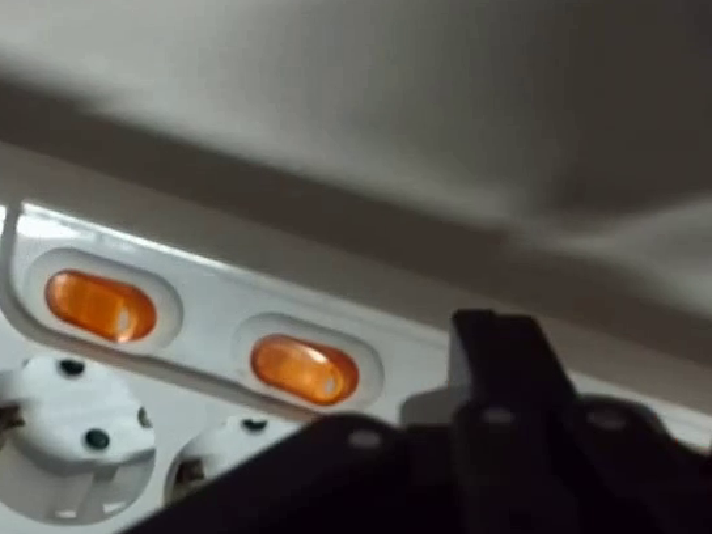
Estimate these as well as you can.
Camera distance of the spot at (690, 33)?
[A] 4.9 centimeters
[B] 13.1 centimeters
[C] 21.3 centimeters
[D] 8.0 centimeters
[C]
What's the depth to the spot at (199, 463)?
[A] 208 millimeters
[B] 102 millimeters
[A]
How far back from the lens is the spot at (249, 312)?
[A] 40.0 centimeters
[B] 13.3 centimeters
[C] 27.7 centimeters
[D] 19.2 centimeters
[D]
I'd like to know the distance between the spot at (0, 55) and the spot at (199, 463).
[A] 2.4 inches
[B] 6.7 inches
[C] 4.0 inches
[C]
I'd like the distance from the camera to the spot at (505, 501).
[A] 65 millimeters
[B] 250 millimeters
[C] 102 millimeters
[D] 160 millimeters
[C]
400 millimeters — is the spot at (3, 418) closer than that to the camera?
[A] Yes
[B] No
[A]
